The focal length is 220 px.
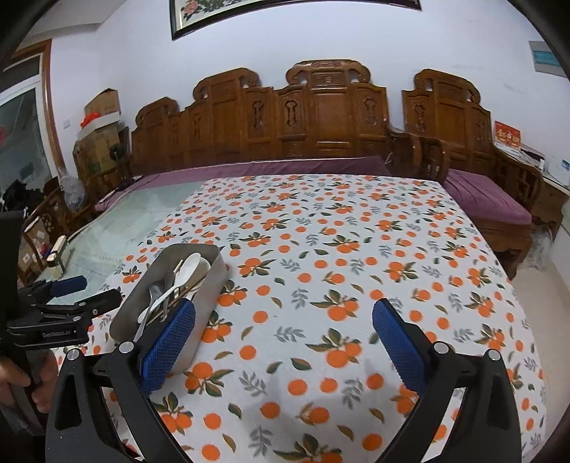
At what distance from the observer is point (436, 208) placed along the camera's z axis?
18.52 inches

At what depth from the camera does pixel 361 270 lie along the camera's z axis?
340mm

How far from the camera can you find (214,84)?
120.4 cm

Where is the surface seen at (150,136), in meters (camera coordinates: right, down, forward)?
(-1.156, -0.901, 1.493)

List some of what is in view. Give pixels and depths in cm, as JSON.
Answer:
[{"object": "cloth", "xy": [338, 249], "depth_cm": 38.9}]

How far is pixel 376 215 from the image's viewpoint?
0.470 m

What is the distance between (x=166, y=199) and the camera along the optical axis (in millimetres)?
724

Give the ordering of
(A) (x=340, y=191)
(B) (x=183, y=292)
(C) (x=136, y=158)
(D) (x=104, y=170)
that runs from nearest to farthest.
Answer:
(B) (x=183, y=292) < (A) (x=340, y=191) < (D) (x=104, y=170) < (C) (x=136, y=158)

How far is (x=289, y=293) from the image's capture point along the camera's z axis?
1.054 ft

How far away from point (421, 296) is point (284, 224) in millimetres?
312

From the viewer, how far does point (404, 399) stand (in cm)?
16.7

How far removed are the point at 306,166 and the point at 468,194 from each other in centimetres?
83.7

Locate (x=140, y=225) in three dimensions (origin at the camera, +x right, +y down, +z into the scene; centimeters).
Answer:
(-45.3, -4.8, 59.0)

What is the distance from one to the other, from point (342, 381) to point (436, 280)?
227mm

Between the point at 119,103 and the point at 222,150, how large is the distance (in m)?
1.426

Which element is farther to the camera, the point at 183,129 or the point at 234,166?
the point at 183,129

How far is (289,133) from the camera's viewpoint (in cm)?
125.6

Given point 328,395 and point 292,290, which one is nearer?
point 328,395
